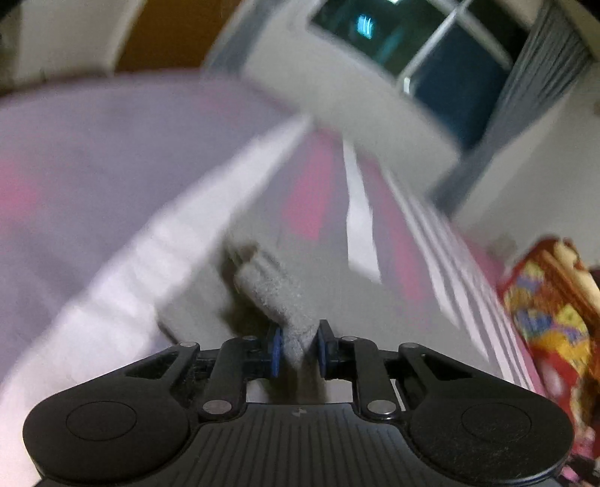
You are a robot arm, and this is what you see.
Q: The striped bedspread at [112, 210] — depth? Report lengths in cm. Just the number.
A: 19
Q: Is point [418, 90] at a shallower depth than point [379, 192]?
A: no
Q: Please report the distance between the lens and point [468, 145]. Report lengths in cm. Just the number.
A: 175
